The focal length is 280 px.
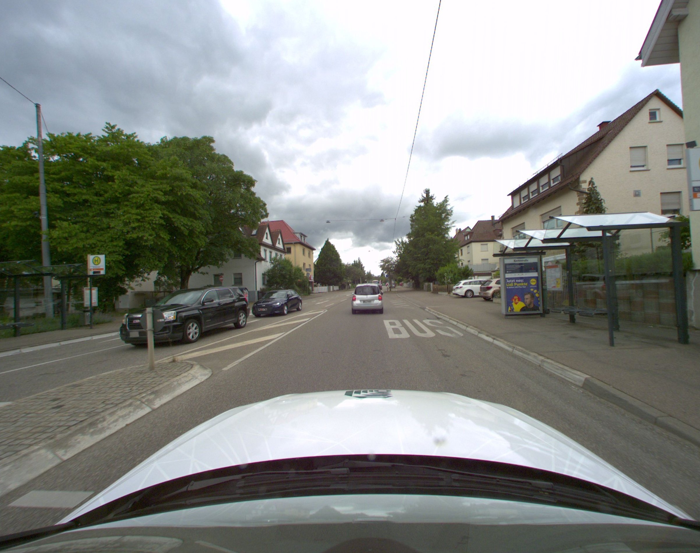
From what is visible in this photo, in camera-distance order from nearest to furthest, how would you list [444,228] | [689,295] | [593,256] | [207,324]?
[689,295]
[207,324]
[593,256]
[444,228]

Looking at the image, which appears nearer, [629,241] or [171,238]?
[629,241]

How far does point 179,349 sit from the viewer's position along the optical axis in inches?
296

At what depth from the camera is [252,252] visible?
1208 inches

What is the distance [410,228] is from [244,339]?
38563 millimetres

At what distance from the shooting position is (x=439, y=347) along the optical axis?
6.55 m

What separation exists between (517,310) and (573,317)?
1.73m

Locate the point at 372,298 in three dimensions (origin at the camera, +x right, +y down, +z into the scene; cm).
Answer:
(112, 105, 1389)

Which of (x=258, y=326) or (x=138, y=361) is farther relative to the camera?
(x=258, y=326)

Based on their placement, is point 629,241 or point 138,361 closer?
point 138,361

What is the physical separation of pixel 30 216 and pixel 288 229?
3944 centimetres

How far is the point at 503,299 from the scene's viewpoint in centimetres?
980

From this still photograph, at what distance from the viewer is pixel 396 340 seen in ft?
24.5

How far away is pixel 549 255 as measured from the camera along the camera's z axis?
18749 millimetres

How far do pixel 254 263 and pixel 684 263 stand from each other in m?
33.8

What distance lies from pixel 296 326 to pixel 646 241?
19791mm

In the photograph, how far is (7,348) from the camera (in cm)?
912

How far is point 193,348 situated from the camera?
25.2 feet

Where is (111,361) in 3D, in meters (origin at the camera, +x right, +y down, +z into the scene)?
(-5.33, 1.89, 6.59)

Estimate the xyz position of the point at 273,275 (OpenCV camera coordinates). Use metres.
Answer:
(-9.43, -0.09, 35.78)

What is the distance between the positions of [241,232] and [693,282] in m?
33.0

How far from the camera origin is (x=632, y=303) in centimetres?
777

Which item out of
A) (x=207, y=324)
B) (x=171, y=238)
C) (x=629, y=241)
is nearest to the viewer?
(x=207, y=324)
